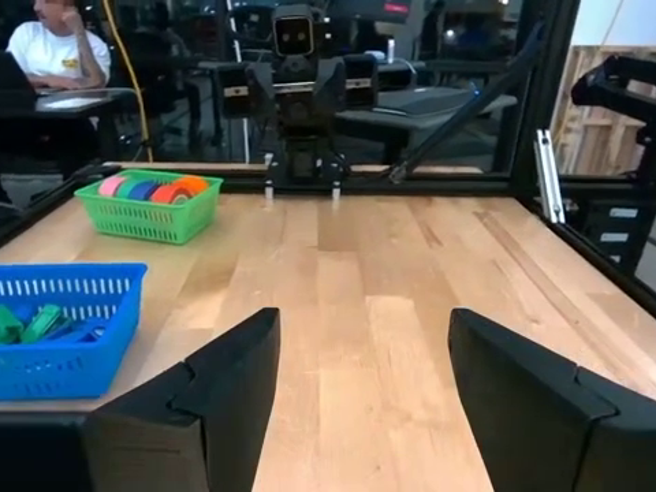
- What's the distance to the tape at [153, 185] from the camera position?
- It's 0.548 m away.
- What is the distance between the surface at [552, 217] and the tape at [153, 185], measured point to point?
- That's roughly 0.549 m.
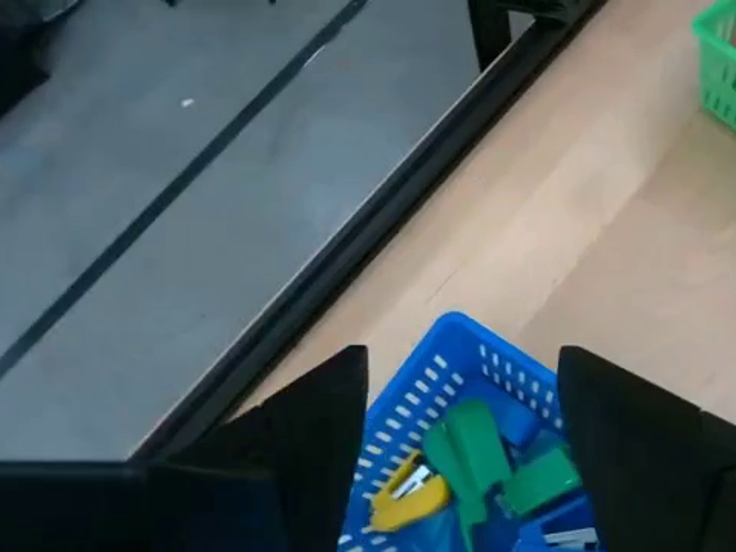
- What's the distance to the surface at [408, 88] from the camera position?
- It's 1.485 m away.
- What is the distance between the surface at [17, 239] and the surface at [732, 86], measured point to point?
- That's roughly 2.088 m.
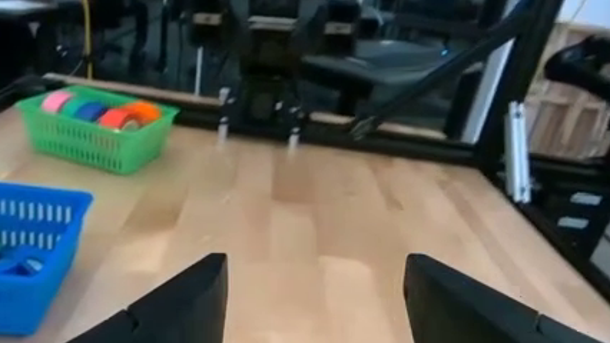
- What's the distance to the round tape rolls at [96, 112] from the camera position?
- It's 0.510 m away.
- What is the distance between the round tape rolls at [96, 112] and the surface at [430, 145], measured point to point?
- That's roughly 0.502 m.
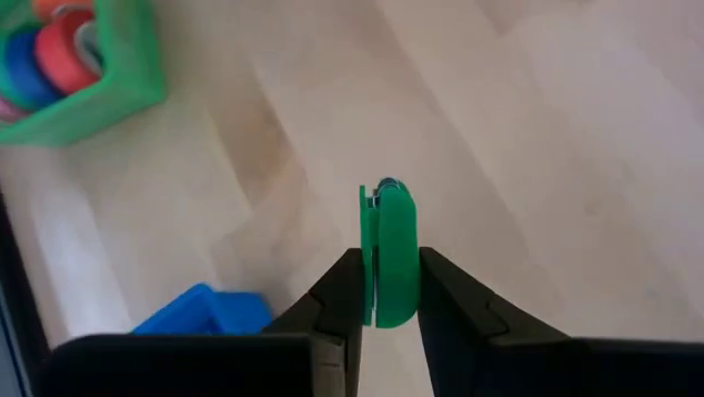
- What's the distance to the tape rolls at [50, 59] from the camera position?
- It's 0.233 m away.
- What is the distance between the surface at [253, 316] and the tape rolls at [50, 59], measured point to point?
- That's roughly 0.212 m.
